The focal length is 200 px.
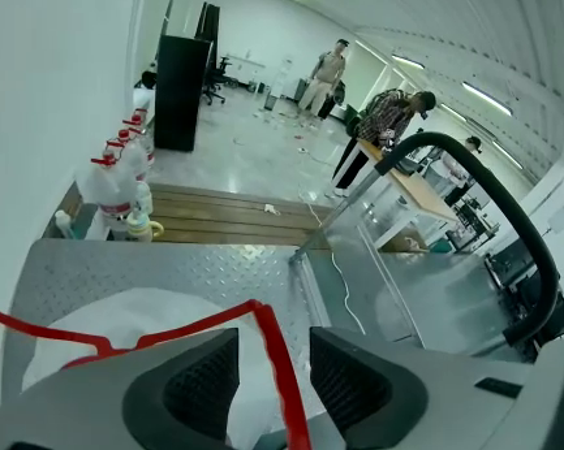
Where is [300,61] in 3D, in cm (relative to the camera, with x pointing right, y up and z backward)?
(50.1, 422.1, -424.9)

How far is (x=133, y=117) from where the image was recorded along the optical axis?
3.423 feet

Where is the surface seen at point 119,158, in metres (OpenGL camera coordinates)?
(-0.836, 0.358, -0.809)

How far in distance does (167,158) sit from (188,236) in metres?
1.068

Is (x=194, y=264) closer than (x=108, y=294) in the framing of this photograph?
No

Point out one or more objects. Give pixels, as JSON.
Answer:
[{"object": "thin red carrying handle", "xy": [279, 377]}]

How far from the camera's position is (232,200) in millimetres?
1426

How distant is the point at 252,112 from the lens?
3.341 metres

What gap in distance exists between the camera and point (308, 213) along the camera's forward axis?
1.692 m

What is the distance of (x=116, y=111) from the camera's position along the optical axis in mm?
956

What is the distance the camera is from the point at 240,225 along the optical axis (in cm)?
127.6

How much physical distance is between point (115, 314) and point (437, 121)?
7583 millimetres

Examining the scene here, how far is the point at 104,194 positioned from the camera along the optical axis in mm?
777

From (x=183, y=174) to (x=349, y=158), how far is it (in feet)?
5.551

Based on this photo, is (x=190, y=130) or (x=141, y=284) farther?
(x=190, y=130)

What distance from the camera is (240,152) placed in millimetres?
2173

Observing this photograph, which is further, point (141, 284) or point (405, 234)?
point (405, 234)

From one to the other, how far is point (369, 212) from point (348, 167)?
71.7cm
